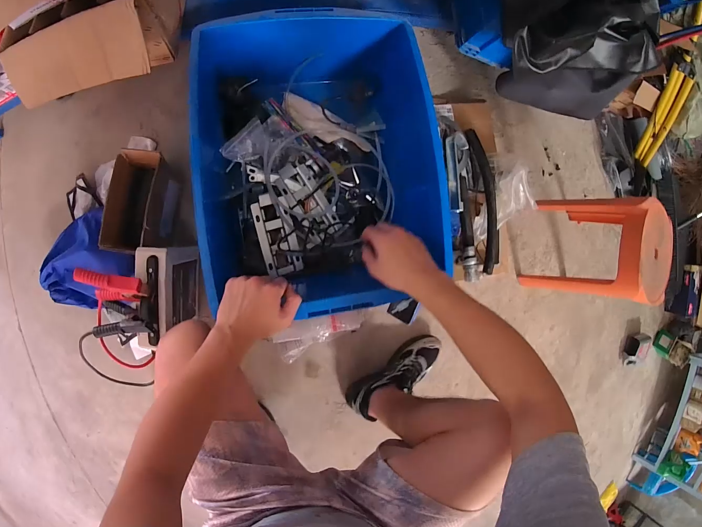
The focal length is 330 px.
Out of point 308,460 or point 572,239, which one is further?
point 572,239

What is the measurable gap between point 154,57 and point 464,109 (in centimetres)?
83.9

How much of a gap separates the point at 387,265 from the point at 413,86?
35.0cm

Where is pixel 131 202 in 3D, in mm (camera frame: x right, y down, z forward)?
(-493, -138, 605)

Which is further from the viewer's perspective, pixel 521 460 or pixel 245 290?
pixel 245 290

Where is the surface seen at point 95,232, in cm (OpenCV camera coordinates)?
(-62.0, -7.3, 60.9)

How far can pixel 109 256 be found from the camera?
2.029 feet

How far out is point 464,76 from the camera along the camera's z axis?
90.4cm

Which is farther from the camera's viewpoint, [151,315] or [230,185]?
[230,185]

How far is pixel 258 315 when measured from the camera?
448 millimetres

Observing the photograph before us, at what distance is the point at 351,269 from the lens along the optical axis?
2.612 ft

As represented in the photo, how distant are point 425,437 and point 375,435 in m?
0.486

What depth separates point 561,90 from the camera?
0.607 m

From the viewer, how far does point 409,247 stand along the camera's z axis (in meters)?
0.498

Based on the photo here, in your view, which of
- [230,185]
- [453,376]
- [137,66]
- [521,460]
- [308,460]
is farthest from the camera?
[453,376]

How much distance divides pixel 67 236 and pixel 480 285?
3.857 ft

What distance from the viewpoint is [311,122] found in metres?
0.746

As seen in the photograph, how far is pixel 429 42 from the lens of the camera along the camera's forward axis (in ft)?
2.840

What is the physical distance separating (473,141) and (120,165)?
88.1cm

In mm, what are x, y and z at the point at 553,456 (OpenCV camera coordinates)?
(214, 199, 243)

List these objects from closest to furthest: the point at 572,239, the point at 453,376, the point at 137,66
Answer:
the point at 137,66 → the point at 453,376 → the point at 572,239

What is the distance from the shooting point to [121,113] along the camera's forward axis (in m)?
0.653

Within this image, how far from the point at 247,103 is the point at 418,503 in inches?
35.86
